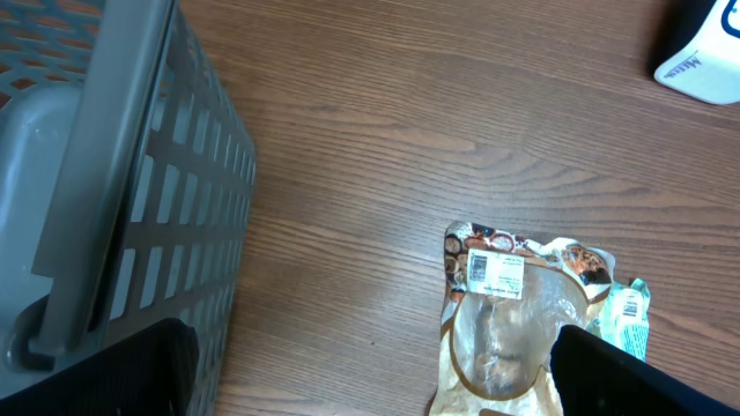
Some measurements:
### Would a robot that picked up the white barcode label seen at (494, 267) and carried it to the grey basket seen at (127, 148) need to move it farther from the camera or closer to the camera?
Closer.

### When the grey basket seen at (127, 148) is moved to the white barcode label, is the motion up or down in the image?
Down.

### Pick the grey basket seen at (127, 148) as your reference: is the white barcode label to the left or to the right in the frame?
Right.

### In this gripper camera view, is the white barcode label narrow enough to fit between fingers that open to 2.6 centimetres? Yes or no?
No.

